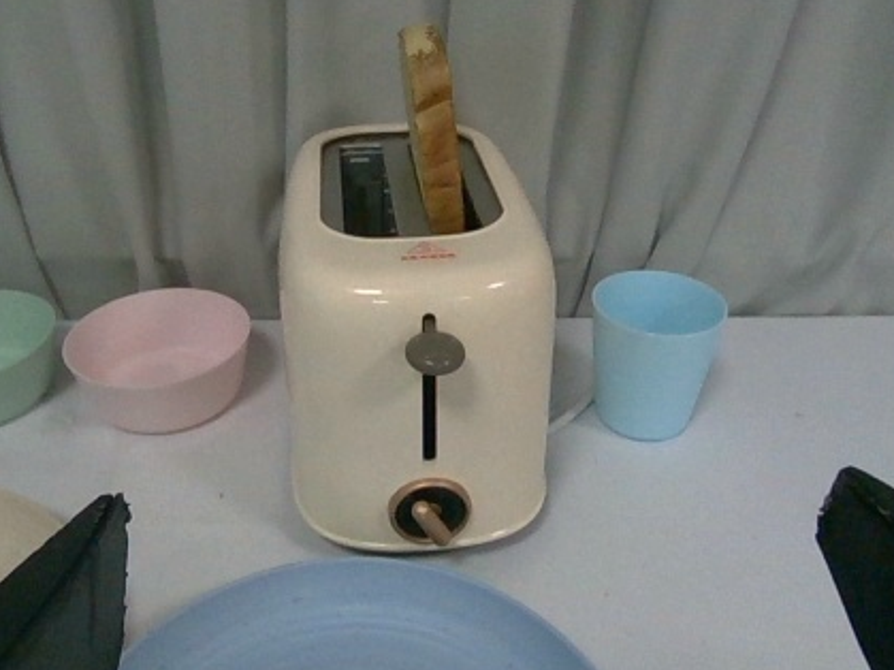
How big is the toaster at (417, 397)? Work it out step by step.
Actual size ≈ 18.6 cm
Endpoints: (417, 182), (417, 549)
Size in the image = 549 - 182 = 367 px
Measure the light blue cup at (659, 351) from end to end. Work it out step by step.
Actual size ≈ 10.0 cm
Endpoints: (659, 272), (659, 438)
Size in the image = 438 - 272 = 166 px
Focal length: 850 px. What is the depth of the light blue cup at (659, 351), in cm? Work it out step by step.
Distance = focal length × actual size / size in the image = 850 × 10.0 / 166 = 51.2 cm
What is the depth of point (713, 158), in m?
0.534
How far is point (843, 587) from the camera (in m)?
0.094
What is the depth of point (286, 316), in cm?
38.5
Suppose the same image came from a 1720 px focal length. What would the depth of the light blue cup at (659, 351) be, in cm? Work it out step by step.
Distance = focal length × actual size / size in the image = 1720 × 10.0 / 166 = 103.6 cm
